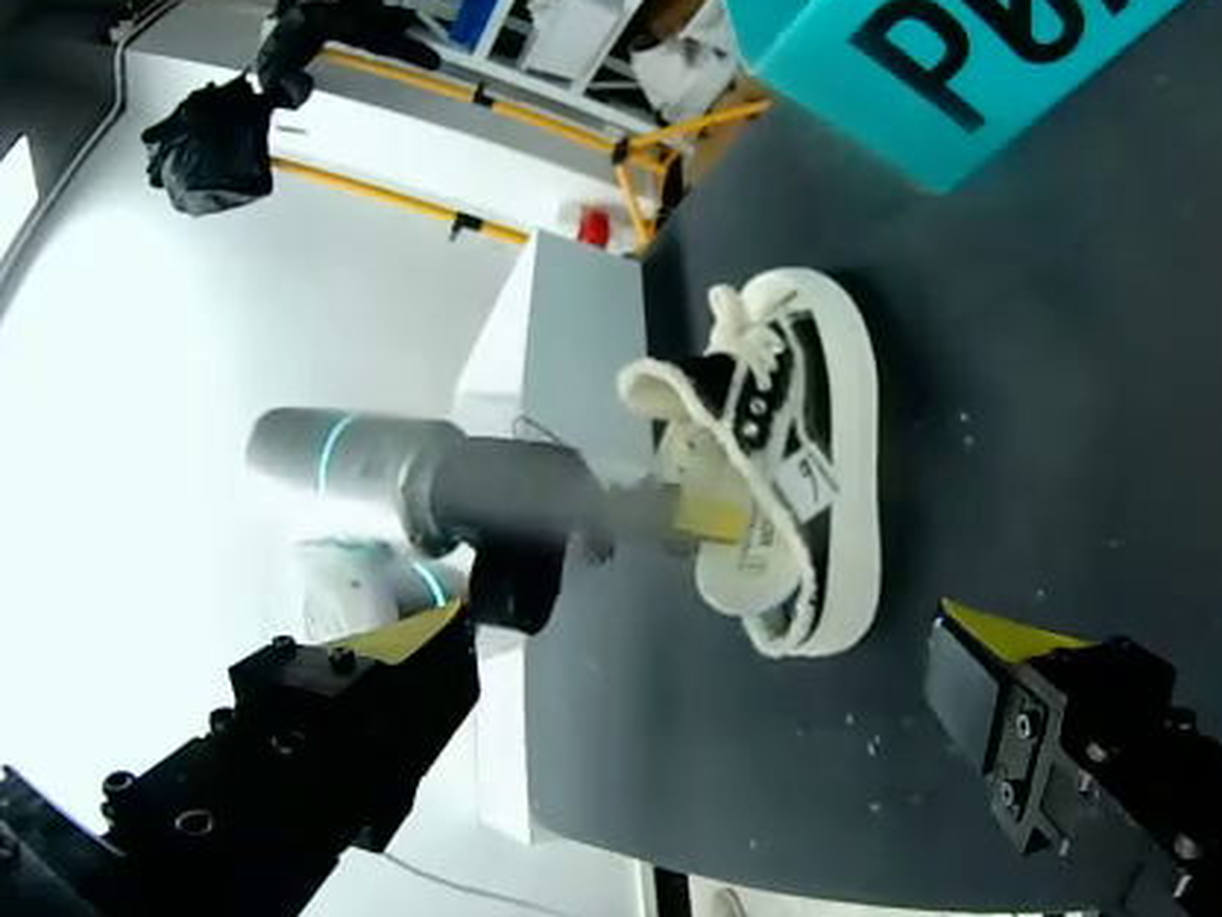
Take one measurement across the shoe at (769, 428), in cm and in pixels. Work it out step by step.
Physical size ≈ 23.5 cm
Edge pixels: (715, 292), (855, 643)
Size in pixels = √((855 - 715)² + (643 - 292)²) = 378 px
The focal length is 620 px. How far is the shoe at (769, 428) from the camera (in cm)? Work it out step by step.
Distance from the camera = focal length · physical size / size in pixels = 620 · 23.5 / 378 = 38.5 cm
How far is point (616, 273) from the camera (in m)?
0.728
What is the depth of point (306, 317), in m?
1.660
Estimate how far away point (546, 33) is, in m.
1.949
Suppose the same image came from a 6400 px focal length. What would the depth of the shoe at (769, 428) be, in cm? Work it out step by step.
Distance from the camera = focal length · physical size / size in pixels = 6400 · 23.5 / 378 = 397.9 cm
